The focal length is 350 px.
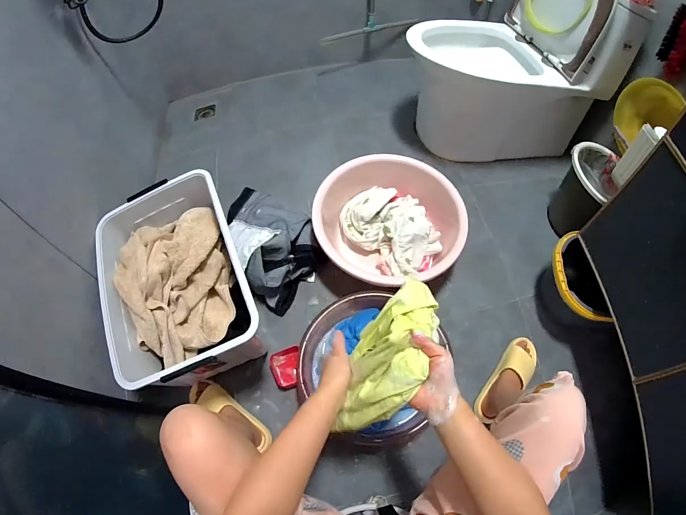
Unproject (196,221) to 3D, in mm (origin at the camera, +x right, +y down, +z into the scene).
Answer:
(-337, -87, 756)

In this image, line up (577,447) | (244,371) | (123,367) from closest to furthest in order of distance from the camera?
1. (577,447)
2. (123,367)
3. (244,371)

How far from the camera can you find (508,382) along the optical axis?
2.341 feet

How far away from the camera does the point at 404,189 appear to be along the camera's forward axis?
3.340ft

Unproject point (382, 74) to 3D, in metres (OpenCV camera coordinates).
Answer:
(0.171, -0.795, 1.367)

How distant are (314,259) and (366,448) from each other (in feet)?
1.701

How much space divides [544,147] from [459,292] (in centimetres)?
68.5

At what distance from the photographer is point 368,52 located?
1.377 m

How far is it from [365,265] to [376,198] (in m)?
0.191

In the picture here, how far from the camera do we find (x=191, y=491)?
0.325m

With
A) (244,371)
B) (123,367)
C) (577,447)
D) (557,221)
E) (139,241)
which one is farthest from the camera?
(557,221)

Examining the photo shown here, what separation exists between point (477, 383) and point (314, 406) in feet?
1.867

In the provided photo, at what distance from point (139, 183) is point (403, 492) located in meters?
1.222

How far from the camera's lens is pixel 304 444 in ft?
1.222

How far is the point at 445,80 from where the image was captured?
876 mm

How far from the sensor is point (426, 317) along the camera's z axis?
46.5cm

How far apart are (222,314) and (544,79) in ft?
3.625

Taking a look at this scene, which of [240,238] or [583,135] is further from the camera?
[583,135]

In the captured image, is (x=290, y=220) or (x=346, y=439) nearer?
(x=346, y=439)

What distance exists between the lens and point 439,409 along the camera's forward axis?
1.354 feet

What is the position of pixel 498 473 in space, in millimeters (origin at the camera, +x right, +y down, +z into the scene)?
(191, 256, 333)

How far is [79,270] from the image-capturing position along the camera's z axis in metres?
0.613
